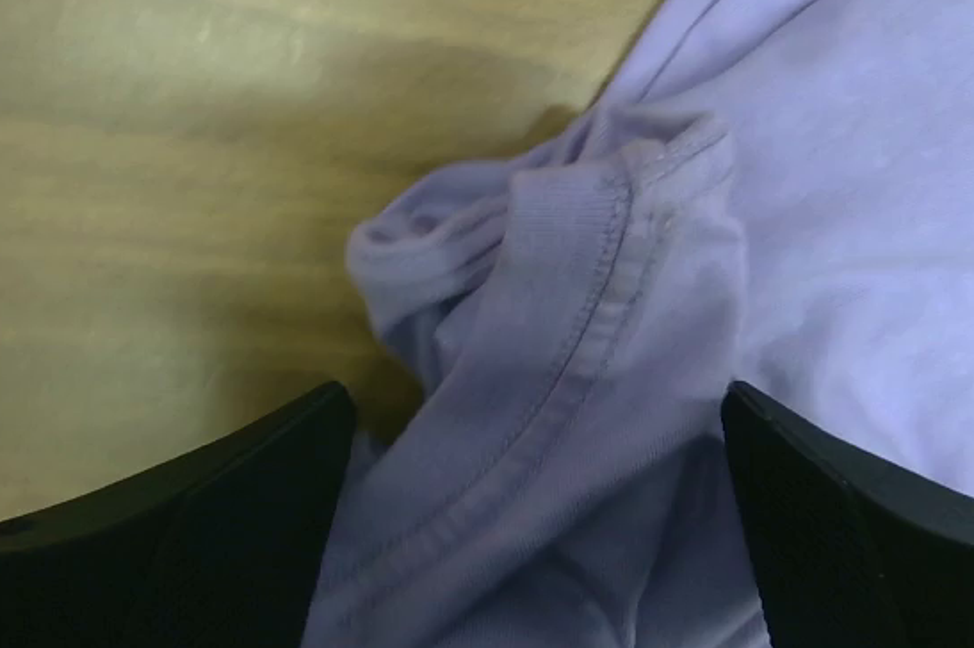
Operator: Teleop check — nudging the hand 2 inches forward, would it still be short of the cloth at pixel (x=839, y=194)?
(A) Yes (B) No
Robot: (B) No
Operator: Is the cloth at pixel (x=839, y=194) sitting left or right of the fingertips?
(A) right (B) left
Robot: (A) right
